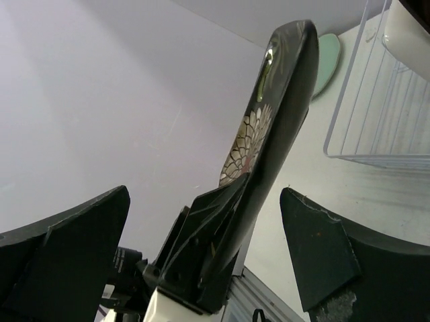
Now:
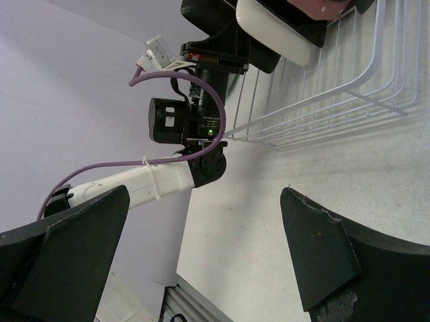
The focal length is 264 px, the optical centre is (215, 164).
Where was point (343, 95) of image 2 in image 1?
out of view
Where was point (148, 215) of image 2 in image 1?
hidden
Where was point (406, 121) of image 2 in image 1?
out of view
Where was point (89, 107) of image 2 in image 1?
[176, 98]
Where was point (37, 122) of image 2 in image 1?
[130, 111]
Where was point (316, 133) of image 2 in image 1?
out of view
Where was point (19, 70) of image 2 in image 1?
[116, 59]
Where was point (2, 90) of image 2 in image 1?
[102, 79]
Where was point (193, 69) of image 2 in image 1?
moved
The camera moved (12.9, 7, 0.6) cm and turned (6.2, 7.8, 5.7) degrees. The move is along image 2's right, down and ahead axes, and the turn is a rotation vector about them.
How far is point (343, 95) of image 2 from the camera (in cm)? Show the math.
Same point in image 1: out of view, so can't triangulate
Depth: about 39.1 cm
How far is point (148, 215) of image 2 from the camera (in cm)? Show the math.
Same point in image 1: hidden, so can't triangulate
Depth: about 80.2 cm
